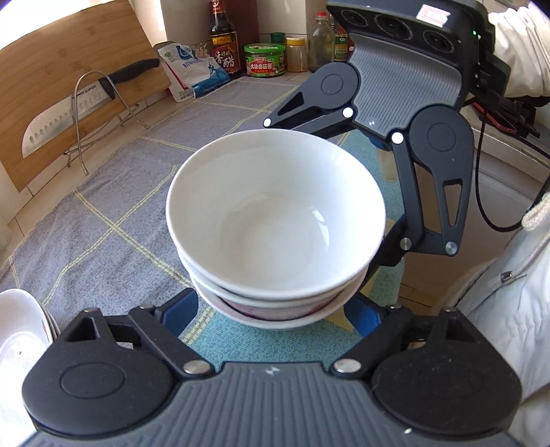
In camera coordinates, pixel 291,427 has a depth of 39 mm.
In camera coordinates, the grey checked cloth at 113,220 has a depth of 247 mm.
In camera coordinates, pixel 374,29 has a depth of 108 mm.
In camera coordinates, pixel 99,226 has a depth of 241 mm.
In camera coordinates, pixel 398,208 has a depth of 235 mm.
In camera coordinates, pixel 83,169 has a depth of 337 mm.
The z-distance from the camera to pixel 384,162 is 195 mm.
